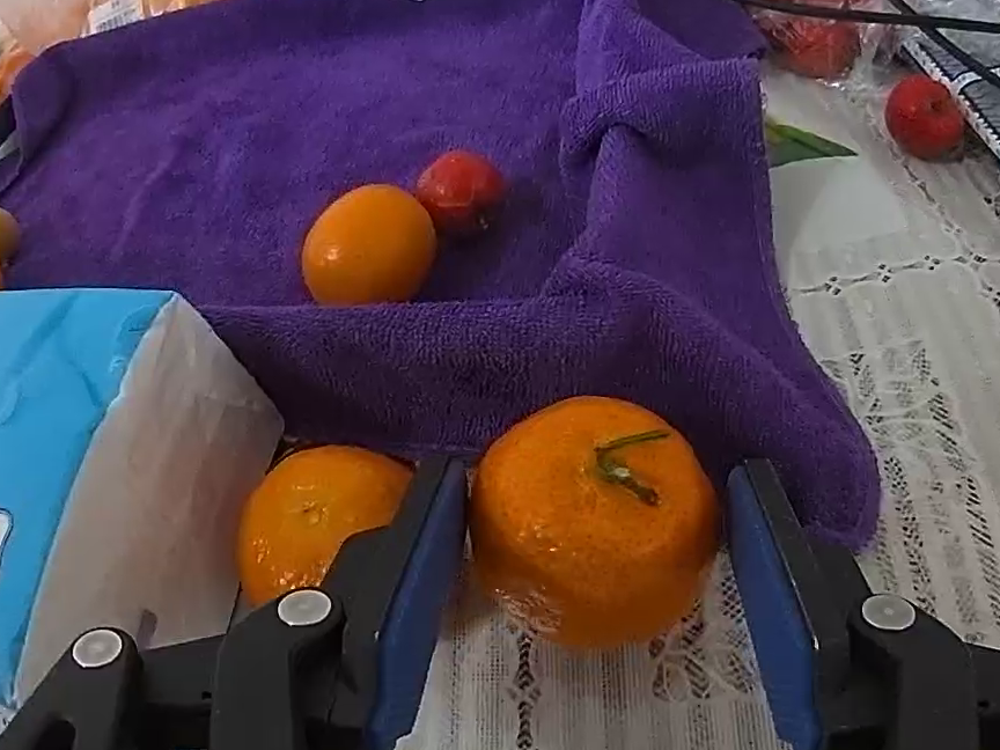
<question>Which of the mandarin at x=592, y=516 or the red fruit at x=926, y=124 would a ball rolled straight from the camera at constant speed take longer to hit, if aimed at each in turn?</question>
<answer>The red fruit</answer>
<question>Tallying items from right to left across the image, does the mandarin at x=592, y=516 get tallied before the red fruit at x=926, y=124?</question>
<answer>No</answer>
